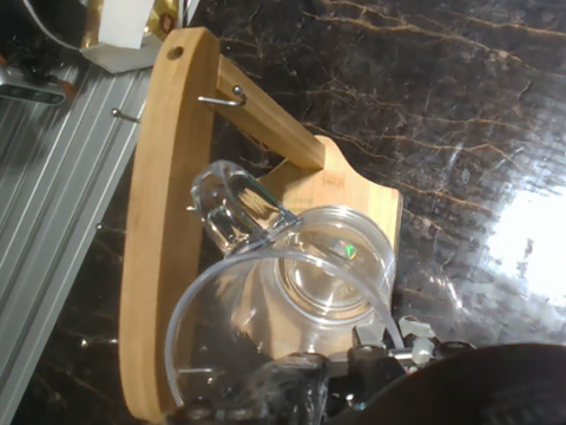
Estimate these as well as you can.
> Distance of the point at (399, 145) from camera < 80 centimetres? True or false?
True
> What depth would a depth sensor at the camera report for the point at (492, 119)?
About 41.7 centimetres
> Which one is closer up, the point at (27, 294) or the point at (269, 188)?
The point at (269, 188)
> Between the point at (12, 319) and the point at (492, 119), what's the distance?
About 50.8 centimetres
